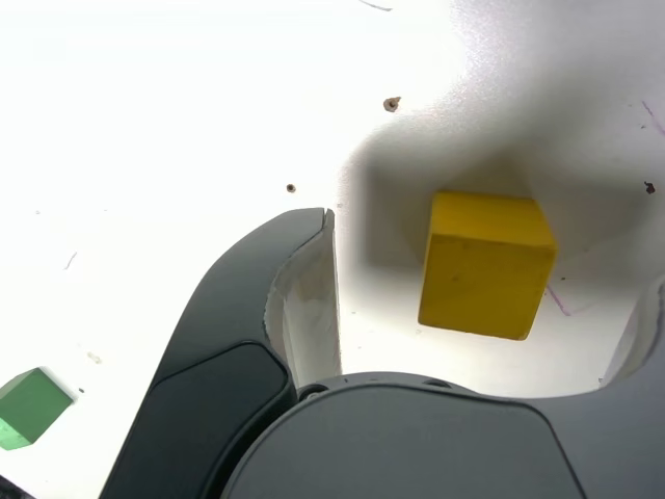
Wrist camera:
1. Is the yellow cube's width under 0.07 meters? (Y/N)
Y
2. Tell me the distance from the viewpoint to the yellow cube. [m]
about 0.14 meters
